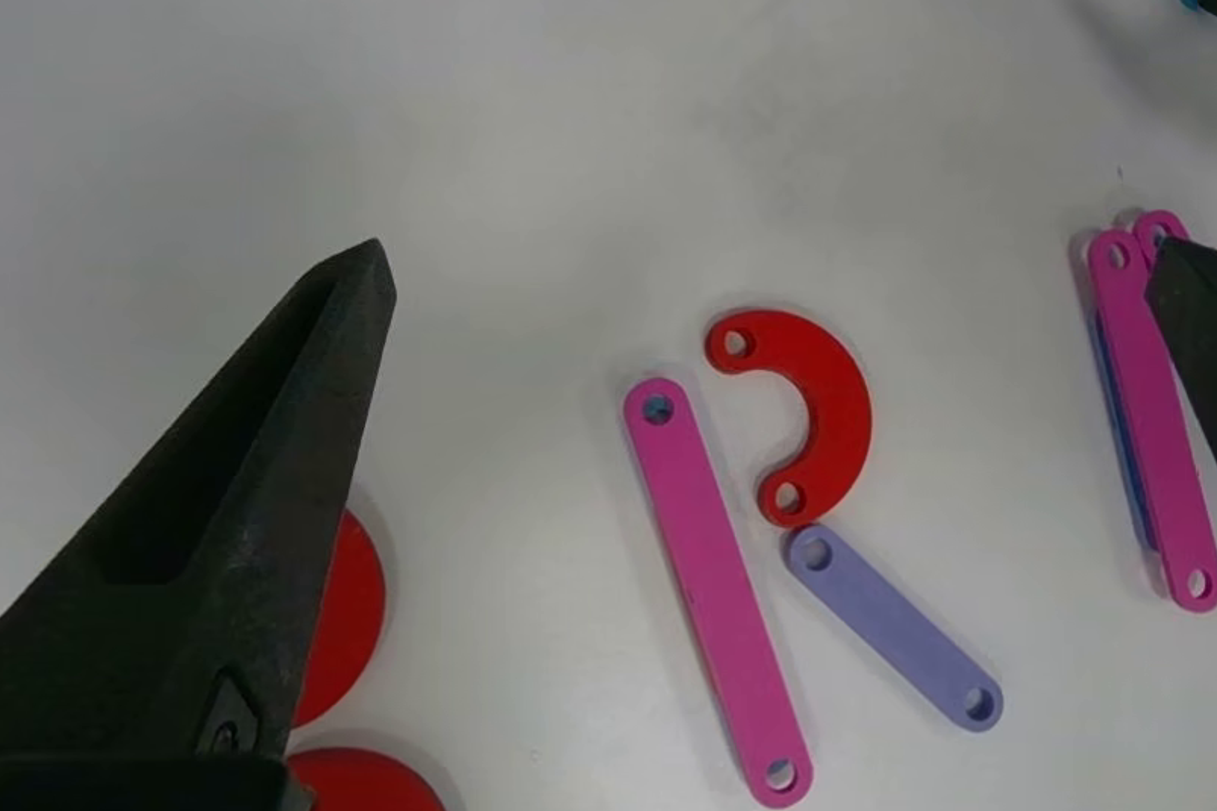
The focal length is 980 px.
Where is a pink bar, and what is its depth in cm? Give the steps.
Location: (669, 449)
Endpoints: (646, 380), (788, 806)
Size in pixels = √((788 − 646)² + (806 − 380)²) = 449 px
Real size ≈ 13.2 cm
Depth = focal length × real size / size in pixels = 980 × 13.2 / 449 = 28.8 cm
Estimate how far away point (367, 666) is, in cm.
27.5
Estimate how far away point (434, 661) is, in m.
0.279
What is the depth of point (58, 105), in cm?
28.2
